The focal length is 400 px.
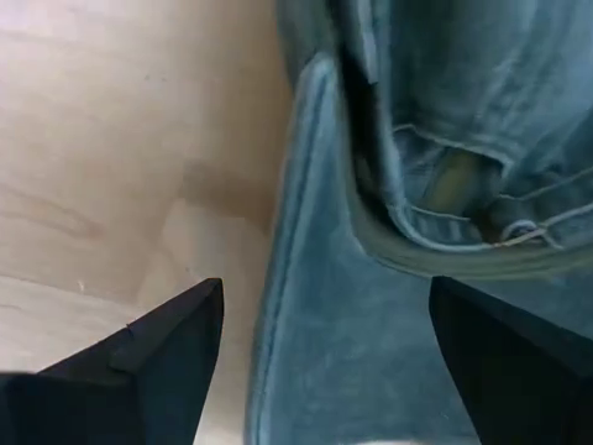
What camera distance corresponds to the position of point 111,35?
0.097 metres

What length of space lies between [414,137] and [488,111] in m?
0.020

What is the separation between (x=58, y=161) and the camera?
0.324 ft

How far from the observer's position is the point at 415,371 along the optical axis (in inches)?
5.41

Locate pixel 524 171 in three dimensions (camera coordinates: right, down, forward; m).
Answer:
(0.073, -0.016, 0.129)

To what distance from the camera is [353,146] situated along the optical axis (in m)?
0.100

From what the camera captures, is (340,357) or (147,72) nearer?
(147,72)

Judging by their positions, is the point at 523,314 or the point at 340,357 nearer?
the point at 523,314

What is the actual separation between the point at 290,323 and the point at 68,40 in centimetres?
8.9

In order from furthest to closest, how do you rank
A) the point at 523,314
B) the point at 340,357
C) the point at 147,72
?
the point at 340,357 > the point at 147,72 > the point at 523,314

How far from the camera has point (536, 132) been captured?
117mm

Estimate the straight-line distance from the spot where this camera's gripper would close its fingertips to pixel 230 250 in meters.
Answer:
0.033

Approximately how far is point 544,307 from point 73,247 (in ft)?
0.490

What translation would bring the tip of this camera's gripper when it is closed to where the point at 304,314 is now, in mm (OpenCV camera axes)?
(-5, 6, 0)

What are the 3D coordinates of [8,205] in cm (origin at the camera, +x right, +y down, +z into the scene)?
(-7.2, -0.4, 9.6)

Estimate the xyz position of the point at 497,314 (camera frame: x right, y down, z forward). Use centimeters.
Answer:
(4.0, 1.8, 8.0)

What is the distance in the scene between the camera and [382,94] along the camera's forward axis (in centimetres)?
9.6

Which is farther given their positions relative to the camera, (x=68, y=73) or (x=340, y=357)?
(x=340, y=357)

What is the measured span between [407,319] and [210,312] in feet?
0.225

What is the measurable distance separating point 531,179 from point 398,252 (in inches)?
2.16

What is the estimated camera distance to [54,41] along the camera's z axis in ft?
0.305

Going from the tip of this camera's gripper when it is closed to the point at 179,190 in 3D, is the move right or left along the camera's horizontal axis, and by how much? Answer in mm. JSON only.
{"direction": "left", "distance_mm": 41}

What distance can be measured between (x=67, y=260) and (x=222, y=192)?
4.6cm

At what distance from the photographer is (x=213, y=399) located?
0.131 metres

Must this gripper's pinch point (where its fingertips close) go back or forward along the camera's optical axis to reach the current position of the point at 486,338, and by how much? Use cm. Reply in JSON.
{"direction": "back", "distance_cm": 2.9}

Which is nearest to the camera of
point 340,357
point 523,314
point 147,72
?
point 523,314

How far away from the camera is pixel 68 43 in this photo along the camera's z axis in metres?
0.094
